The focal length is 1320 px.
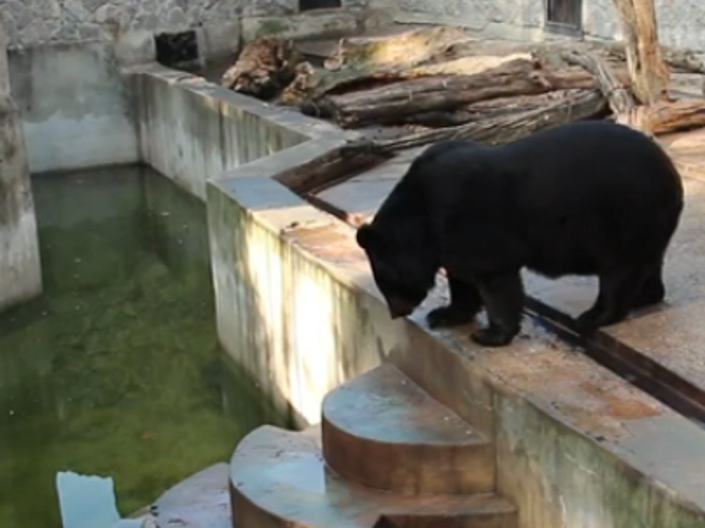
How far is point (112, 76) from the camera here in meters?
17.6

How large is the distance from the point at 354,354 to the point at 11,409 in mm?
3610

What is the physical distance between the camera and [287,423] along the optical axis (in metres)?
8.53

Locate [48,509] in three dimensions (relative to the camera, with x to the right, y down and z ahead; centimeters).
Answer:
(-182, 148, 812)

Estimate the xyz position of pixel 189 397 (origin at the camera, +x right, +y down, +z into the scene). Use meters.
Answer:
(-1.16, 0.96, 9.66)

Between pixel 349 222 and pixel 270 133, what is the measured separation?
4357 millimetres

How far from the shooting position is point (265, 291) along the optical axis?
28.1ft

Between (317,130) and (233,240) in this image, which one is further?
(317,130)

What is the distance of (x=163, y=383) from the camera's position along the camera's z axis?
1007 cm

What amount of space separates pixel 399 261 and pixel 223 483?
1.90m

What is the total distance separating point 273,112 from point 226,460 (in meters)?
5.62

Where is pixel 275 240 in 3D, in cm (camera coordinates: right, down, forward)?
(-46, -14, 815)

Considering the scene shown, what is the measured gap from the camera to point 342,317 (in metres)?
7.07

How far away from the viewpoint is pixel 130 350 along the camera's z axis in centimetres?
1100

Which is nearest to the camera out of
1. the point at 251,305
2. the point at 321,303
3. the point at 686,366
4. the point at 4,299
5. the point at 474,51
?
the point at 686,366

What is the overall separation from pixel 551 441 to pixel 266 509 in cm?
131

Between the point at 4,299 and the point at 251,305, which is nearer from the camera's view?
the point at 251,305

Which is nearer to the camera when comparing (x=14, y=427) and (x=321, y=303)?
(x=321, y=303)

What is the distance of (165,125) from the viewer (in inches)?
658

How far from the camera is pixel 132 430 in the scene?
921cm

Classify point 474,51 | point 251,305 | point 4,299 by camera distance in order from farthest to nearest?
point 474,51
point 4,299
point 251,305

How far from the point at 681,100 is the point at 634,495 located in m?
7.09

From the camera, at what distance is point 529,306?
19.7 ft
